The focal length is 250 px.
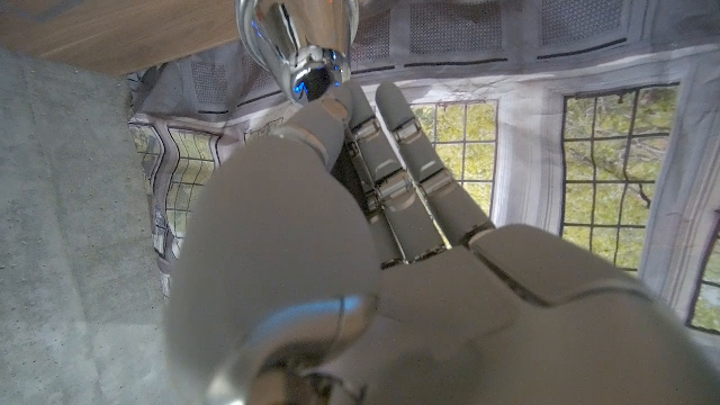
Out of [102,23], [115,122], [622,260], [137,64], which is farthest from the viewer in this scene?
[115,122]

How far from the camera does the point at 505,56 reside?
0.462 meters

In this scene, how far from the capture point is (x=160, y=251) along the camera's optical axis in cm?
84.4

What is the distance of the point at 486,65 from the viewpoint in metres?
0.467

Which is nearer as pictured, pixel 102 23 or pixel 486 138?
pixel 486 138

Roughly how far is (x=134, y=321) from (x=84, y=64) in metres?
0.747

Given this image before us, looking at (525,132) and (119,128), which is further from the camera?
(119,128)

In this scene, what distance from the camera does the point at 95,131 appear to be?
787 mm

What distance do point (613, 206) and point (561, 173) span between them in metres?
0.101

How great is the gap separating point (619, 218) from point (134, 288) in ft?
4.286

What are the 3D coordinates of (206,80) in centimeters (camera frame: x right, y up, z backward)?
(-42.8, 34.2, -72.4)

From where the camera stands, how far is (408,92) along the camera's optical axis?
0.491 meters

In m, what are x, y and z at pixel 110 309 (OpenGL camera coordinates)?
(-0.773, -0.295, -0.795)

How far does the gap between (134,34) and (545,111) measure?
90.8 cm

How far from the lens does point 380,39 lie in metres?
0.505

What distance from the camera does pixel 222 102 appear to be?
0.714 meters

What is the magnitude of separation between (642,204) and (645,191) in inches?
0.78

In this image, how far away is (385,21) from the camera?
0.507 meters

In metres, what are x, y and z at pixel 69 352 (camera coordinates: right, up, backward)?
(-0.807, -0.374, -0.708)

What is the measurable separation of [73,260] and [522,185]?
3.837 feet

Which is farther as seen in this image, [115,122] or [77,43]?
[115,122]

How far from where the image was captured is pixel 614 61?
418mm

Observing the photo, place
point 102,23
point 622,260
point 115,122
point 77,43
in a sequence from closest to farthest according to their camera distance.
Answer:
point 622,260 → point 102,23 → point 77,43 → point 115,122
